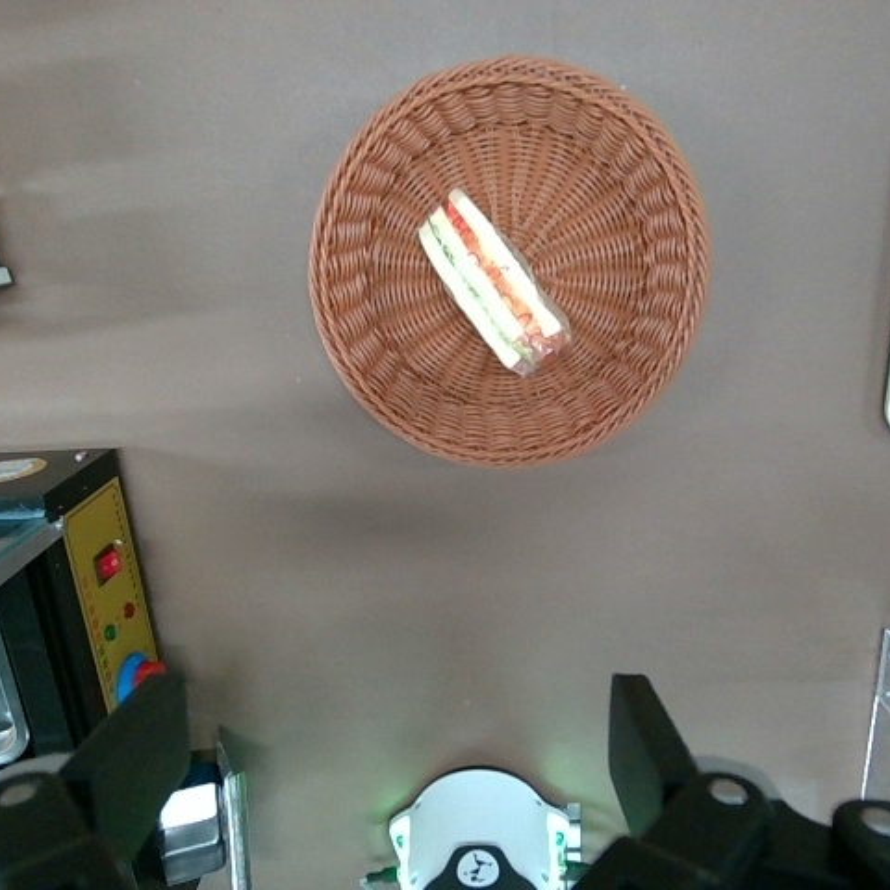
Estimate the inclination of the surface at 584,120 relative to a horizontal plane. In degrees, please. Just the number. 64
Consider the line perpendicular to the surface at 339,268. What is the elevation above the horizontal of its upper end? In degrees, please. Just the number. 32
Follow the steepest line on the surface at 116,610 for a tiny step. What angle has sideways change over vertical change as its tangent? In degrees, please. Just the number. 1
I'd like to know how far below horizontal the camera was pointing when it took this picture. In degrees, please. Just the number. 72
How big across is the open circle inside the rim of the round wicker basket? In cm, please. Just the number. 27.4
